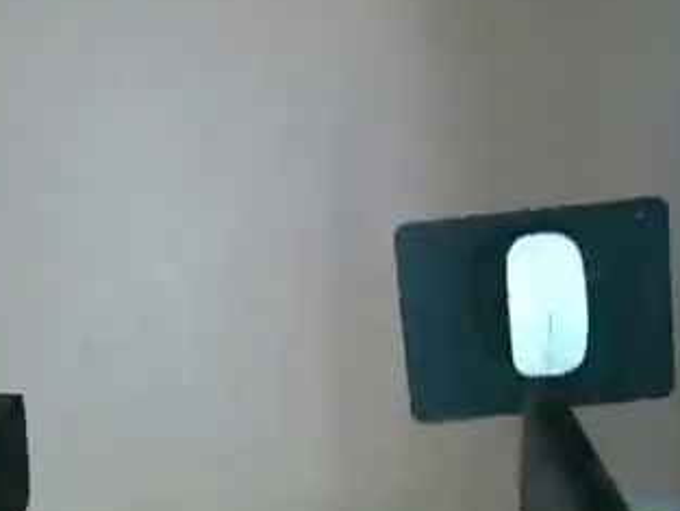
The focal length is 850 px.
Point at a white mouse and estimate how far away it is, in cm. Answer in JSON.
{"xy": [546, 301], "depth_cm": 62.3}
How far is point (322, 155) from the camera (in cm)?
62.4
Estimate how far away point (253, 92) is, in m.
0.616
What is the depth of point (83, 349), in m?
0.648
